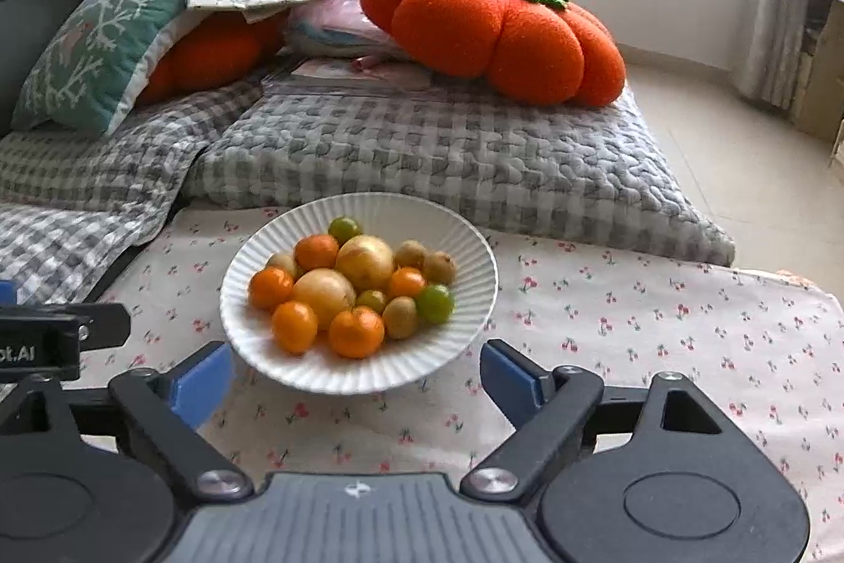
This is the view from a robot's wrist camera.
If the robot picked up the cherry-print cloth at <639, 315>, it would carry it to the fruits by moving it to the left in the frame.
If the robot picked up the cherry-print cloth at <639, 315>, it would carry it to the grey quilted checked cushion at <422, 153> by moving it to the left in the frame.
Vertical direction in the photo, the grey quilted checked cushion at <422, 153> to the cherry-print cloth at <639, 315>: down.
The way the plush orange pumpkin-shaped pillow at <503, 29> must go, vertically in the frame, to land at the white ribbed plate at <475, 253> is down.
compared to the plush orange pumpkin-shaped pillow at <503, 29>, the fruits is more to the left in this shot.
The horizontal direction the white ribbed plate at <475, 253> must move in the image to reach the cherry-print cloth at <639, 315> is right.
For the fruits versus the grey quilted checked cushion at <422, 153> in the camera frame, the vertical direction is down.
